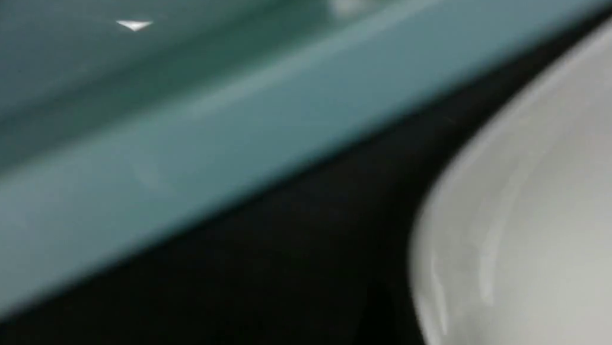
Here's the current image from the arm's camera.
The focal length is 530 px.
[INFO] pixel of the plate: column 580, row 173
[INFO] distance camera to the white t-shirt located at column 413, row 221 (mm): White t-shirt not found
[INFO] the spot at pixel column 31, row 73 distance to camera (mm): 134
